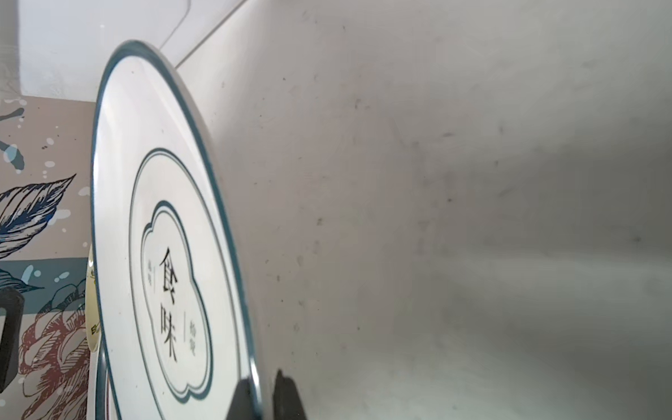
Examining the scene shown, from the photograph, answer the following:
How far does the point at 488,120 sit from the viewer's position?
11.6cm

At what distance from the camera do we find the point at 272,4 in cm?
20.3

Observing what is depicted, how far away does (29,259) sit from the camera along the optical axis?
0.570 metres

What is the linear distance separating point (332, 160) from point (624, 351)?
10.4 cm

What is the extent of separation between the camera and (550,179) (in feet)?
0.348

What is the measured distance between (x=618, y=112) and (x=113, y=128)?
0.564 ft

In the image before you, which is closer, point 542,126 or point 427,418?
point 542,126

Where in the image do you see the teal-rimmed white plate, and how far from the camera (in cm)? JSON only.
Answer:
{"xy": [172, 257], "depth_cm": 13.7}

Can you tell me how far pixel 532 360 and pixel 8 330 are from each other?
1.050 ft

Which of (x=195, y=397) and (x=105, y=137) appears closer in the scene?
(x=195, y=397)

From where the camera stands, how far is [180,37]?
0.245 metres

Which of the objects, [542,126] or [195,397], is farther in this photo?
[195,397]

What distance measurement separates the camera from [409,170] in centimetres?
13.6

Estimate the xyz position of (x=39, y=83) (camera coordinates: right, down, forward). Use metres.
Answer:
(-0.256, -0.102, 0.282)

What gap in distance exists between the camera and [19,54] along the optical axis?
22.4cm

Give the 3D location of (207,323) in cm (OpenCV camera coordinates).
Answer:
(-4.3, 3.5, 12.2)

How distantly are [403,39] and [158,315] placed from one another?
14.3 centimetres

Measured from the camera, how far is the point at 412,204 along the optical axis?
135 mm
